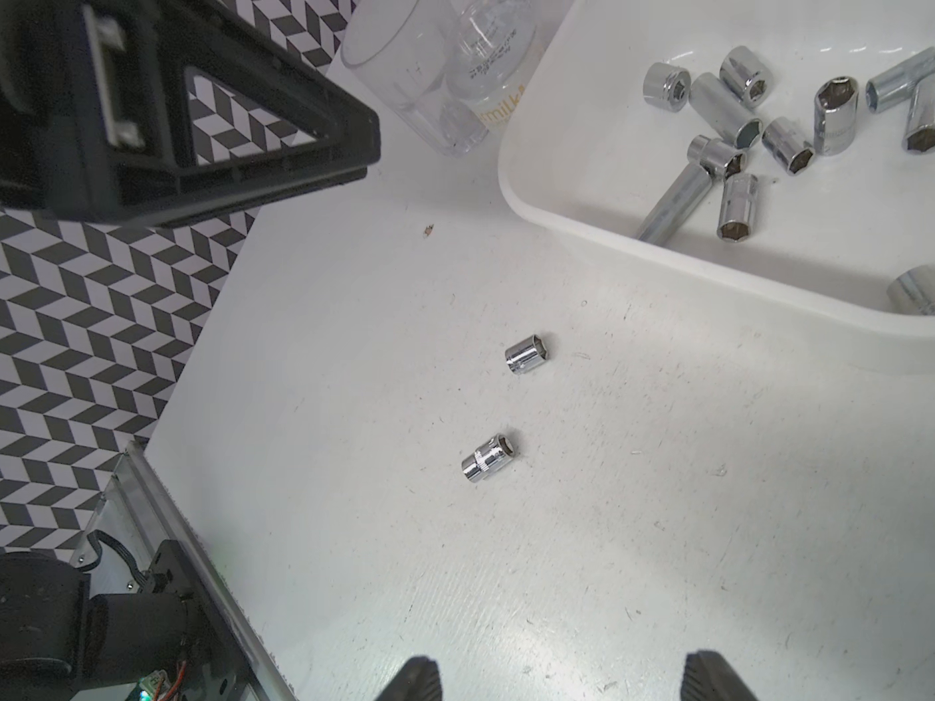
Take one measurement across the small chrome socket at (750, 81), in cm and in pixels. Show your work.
True size ~ 2.9 cm
Opposite edges: (727, 55), (765, 97)
Size in pixels = sqrt((765 - 727)**2 + (97 - 55)**2) = 57 px
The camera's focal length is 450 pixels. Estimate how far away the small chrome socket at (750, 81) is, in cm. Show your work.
Depth = focal length * true size / size in pixels = 450 * 2.9 / 57 = 22.9 cm
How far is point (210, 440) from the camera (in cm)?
43.3
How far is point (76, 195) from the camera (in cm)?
10.9
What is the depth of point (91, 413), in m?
0.504
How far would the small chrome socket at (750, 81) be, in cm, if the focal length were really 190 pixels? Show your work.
Depth = focal length * true size / size in pixels = 190 * 2.9 / 57 = 9.7 cm
